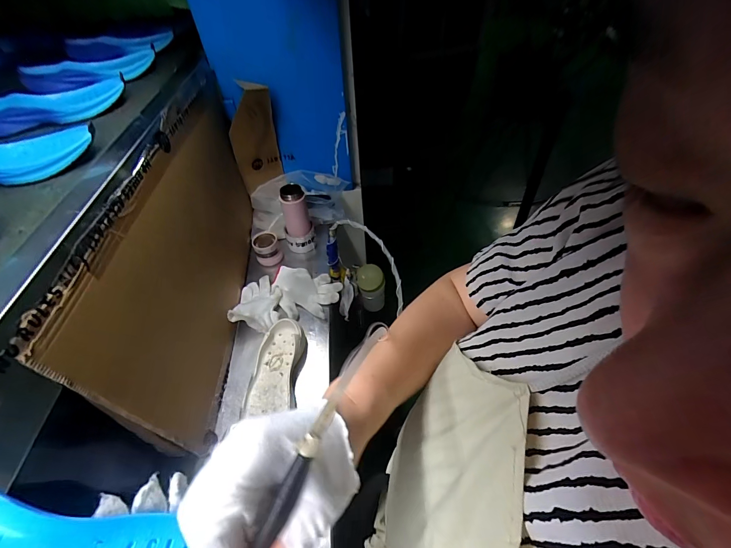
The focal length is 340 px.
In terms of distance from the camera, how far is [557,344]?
0.680 ft

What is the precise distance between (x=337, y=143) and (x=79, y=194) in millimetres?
717

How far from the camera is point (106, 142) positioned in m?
0.522

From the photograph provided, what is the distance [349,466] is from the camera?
213mm

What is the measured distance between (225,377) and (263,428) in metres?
0.553

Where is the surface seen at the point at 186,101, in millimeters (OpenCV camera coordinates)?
(-345, -332, 650)

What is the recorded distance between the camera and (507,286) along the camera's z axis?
28.5cm

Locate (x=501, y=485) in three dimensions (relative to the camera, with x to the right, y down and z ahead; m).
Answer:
(0.077, 0.120, 0.191)

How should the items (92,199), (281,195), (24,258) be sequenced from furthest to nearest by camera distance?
(281,195) → (92,199) → (24,258)

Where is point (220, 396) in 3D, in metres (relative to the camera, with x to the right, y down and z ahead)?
(-0.282, 0.239, 0.660)

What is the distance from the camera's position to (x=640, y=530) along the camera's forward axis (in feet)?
0.433

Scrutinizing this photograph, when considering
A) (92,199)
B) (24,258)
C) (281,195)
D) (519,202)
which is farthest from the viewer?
(519,202)

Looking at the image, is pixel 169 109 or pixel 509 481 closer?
pixel 509 481

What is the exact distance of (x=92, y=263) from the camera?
1.262 ft

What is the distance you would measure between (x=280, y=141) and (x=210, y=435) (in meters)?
1.077

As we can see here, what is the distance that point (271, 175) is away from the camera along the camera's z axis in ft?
3.342

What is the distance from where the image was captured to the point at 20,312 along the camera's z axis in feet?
1.014

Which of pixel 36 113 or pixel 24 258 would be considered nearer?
pixel 24 258

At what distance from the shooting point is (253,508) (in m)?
0.183

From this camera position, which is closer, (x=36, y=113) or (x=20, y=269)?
(x=20, y=269)

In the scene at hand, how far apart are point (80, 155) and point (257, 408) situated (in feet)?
1.595

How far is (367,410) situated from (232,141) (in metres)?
0.819

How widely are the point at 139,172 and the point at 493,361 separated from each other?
1.747ft
